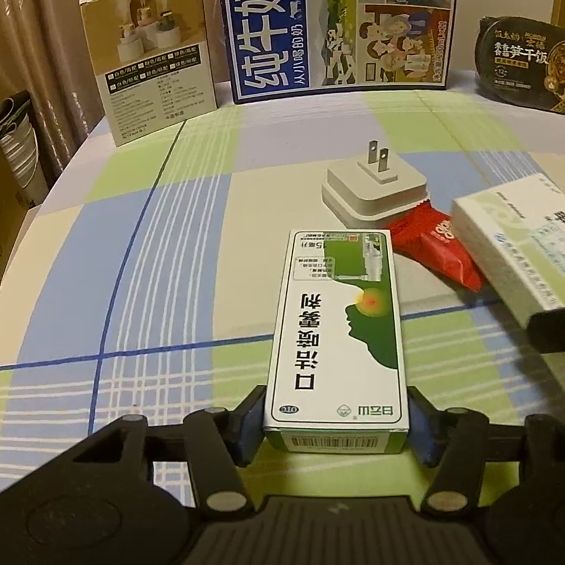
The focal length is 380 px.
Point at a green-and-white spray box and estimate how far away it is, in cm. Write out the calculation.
Location: (337, 329)
Edge pixels: (273, 341), (402, 341)
Size in pixels = 402 - 273 = 129 px
Real size ≈ 5.3 cm
Depth = focal length × real size / size in pixels = 380 × 5.3 / 129 = 15.6 cm
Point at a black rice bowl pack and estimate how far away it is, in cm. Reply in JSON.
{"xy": [541, 66], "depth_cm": 37.6}
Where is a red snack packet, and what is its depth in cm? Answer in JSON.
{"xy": [438, 250], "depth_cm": 21.3}
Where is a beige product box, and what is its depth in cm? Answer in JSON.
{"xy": [152, 62], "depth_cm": 30.7}
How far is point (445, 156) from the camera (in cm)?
31.4
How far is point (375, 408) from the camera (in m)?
0.13
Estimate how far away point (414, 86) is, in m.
0.42
